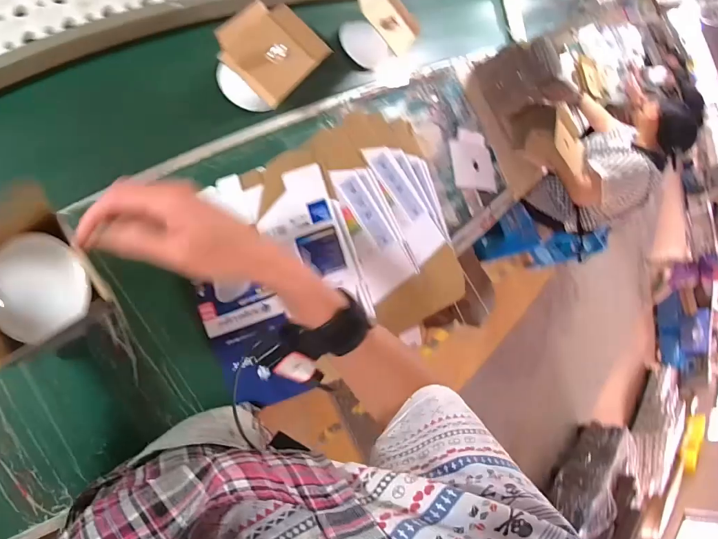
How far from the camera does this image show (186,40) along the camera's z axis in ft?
1.889

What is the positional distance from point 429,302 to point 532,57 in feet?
2.407

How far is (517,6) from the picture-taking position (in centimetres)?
129.7

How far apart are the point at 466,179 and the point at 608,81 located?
5.274 feet

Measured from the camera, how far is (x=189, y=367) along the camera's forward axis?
58.7 cm

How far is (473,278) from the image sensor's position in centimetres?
155.9

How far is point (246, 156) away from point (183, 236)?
412mm

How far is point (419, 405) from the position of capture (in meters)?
0.342

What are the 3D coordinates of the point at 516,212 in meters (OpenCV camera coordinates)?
(0.635, -0.210, 1.597)

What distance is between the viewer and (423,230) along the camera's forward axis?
732 millimetres

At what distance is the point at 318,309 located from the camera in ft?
1.050

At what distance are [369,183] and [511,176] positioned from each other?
0.626 meters

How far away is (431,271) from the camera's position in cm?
73.1

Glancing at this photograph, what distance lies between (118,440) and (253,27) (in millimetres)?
662

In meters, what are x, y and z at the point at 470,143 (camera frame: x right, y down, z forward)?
(0.292, -0.305, 1.015)

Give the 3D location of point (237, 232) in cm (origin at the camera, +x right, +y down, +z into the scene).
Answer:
(-8.1, -2.5, 27.6)

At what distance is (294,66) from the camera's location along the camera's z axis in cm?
61.4
